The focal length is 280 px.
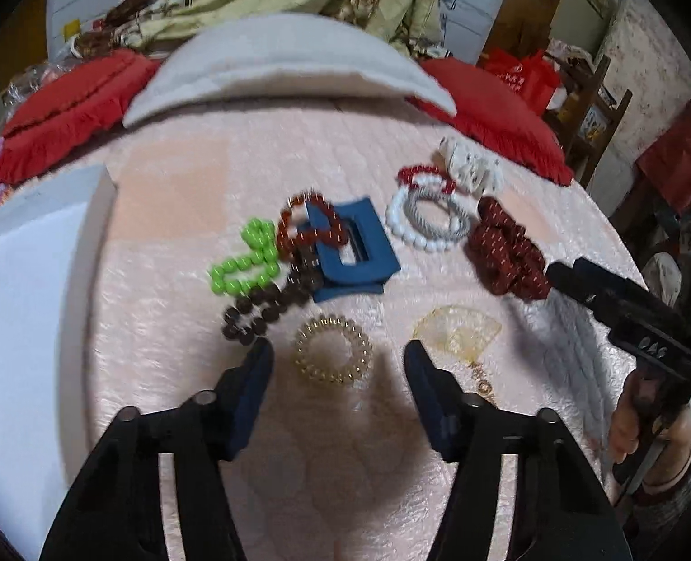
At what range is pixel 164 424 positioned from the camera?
0.060 m

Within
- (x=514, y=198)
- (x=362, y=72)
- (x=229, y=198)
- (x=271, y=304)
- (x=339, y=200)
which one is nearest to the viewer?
(x=271, y=304)

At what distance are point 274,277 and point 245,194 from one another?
0.268ft

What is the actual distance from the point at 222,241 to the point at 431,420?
163 mm

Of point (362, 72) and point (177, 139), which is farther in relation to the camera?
point (362, 72)

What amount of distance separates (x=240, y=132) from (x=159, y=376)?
24.6 cm

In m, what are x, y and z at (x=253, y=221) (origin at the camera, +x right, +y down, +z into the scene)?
(-0.062, -0.040, 0.179)

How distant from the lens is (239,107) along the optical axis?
0.282 metres

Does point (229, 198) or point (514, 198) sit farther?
point (514, 198)

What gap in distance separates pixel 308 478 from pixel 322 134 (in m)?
0.304

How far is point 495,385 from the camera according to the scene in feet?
0.525

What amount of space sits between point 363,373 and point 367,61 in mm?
339

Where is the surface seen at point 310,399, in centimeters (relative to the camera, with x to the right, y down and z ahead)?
(-1.8, 6.2, 13.4)

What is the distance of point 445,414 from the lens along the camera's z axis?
6.9cm

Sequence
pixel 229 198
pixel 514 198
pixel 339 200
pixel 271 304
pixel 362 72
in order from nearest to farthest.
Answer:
1. pixel 271 304
2. pixel 229 198
3. pixel 339 200
4. pixel 362 72
5. pixel 514 198

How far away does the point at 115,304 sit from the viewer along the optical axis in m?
0.130

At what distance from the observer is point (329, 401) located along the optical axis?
0.445 ft

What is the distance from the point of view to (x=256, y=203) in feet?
0.650

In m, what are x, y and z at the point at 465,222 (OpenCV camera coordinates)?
(0.105, -0.050, 0.224)

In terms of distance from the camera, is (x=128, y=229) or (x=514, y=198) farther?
(x=514, y=198)

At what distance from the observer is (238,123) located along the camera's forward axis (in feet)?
0.850

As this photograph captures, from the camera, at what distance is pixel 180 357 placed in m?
0.128

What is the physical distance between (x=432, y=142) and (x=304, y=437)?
35.9 centimetres
